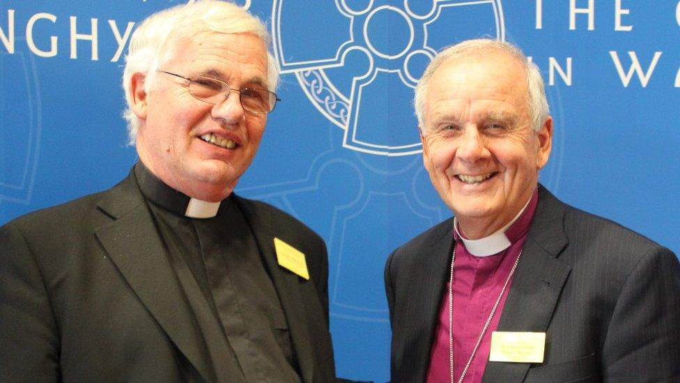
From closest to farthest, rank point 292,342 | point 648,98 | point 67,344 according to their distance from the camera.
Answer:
1. point 67,344
2. point 292,342
3. point 648,98

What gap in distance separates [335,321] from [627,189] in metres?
1.50

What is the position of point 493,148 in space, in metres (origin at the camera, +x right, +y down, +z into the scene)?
(0.52, -0.14, 2.73)

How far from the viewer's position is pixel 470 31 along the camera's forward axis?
3.79 m

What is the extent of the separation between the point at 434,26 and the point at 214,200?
1686mm

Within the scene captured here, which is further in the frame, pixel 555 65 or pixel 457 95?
pixel 555 65

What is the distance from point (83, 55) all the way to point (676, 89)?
99.3 inches

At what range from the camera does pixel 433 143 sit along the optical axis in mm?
2826

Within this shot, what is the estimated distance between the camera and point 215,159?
2.53 meters

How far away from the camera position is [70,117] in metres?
3.31

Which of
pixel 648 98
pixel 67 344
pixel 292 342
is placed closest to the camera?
pixel 67 344

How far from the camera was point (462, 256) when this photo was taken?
3.03 m

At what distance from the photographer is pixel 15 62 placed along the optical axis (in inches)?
127

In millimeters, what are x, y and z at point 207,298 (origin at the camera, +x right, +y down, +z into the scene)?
(-422, 343, 2564)

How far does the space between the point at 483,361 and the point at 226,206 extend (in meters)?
1.05

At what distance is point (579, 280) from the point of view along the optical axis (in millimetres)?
2625

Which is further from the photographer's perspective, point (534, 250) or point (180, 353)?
point (534, 250)

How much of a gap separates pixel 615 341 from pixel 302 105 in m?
1.92

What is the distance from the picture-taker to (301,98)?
3840mm

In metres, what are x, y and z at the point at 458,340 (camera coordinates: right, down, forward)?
(0.42, 0.53, 2.85)

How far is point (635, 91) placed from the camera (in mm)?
3531

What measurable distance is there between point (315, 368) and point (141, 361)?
64 centimetres

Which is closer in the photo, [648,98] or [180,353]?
[180,353]
